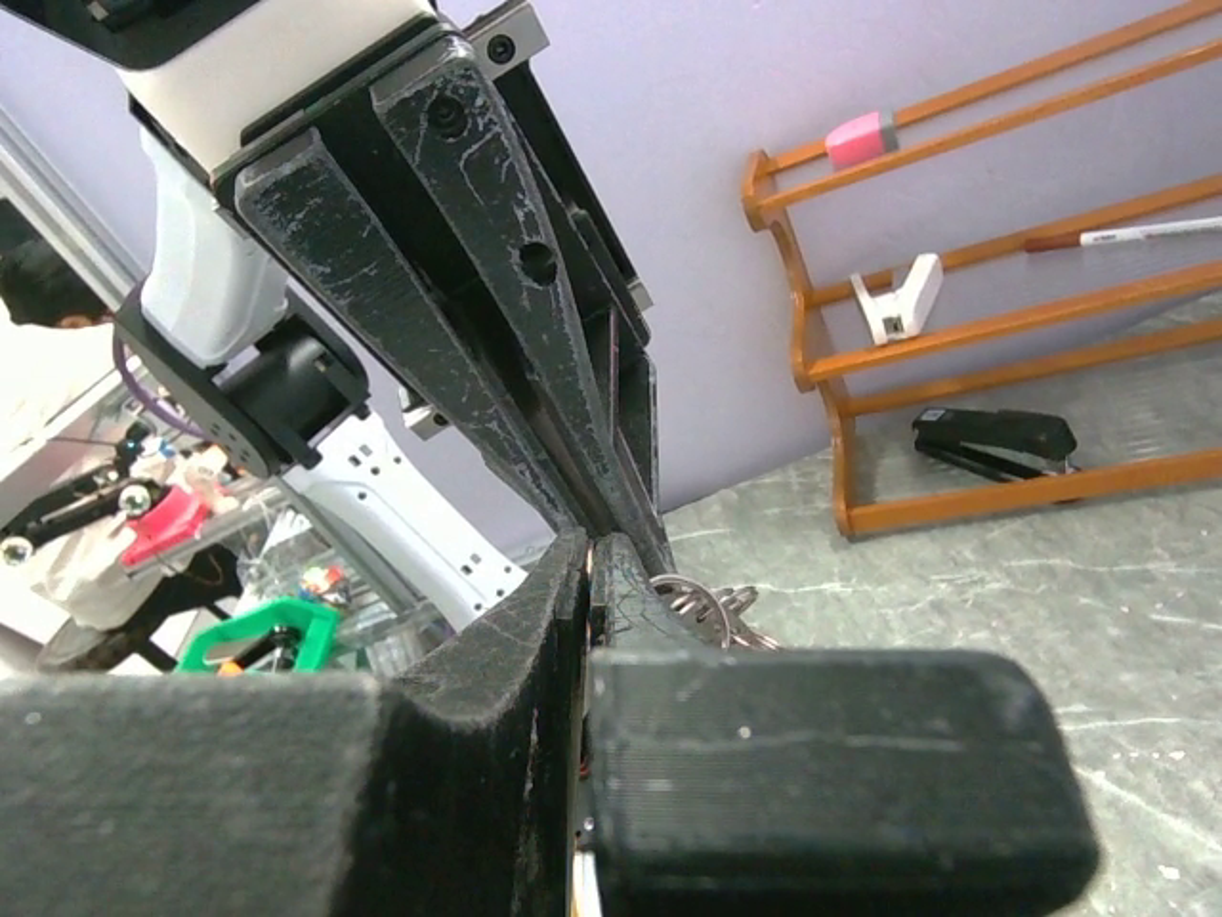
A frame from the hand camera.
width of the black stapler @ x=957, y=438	0.06 meters
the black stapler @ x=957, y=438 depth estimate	0.66 meters
